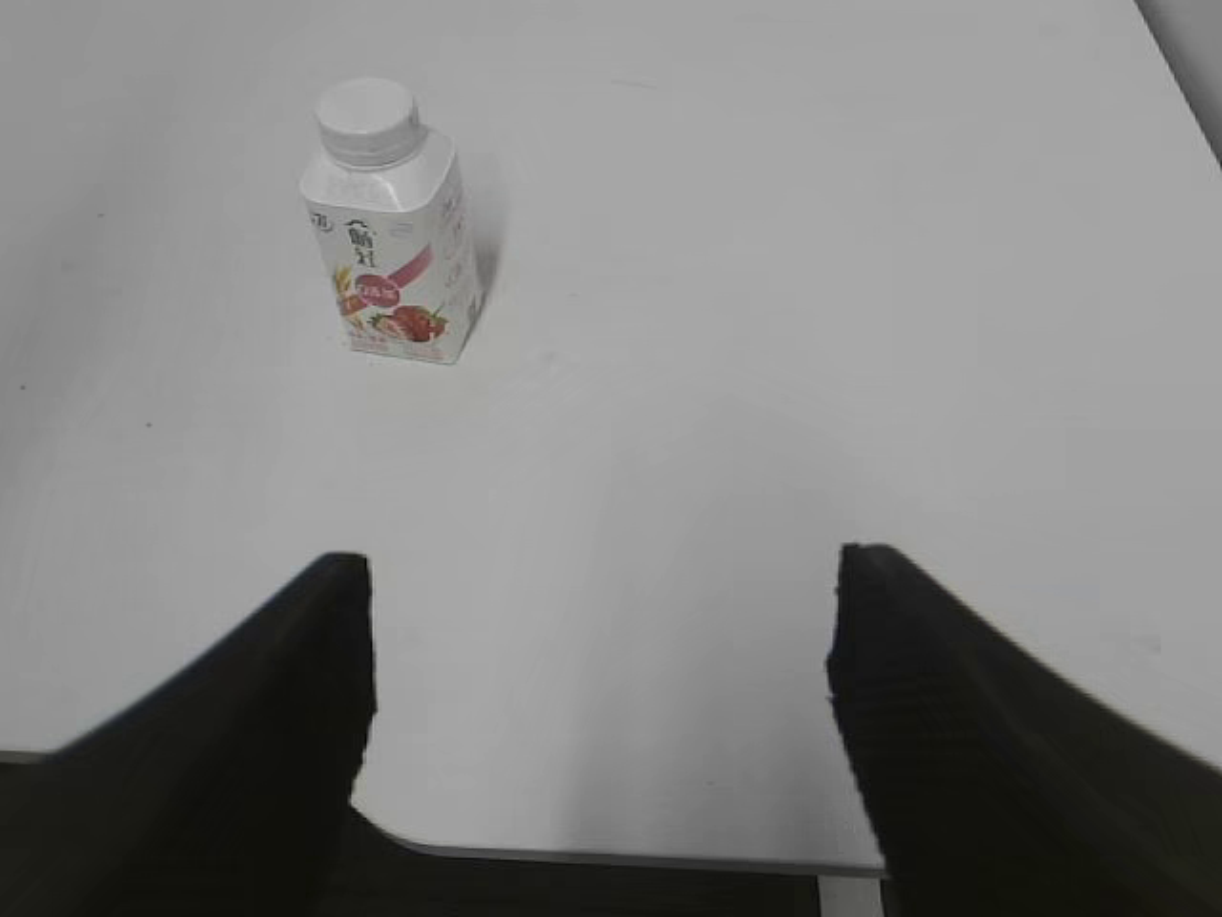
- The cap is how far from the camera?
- 360 millimeters
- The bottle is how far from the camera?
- 385 millimeters
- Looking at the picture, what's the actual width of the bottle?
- 64 millimeters
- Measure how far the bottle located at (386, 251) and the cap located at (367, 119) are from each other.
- 52 millimeters
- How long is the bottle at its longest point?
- 129 millimeters
